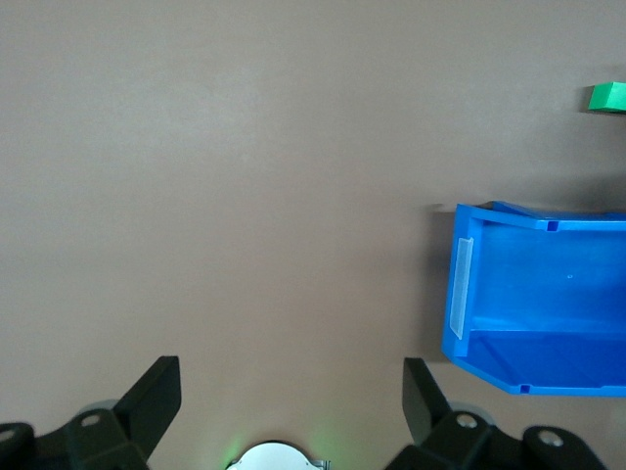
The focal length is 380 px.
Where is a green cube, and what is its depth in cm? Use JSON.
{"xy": [608, 97], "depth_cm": 52.1}
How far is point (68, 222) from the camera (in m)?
0.622
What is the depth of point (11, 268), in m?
0.644
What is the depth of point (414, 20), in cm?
53.4
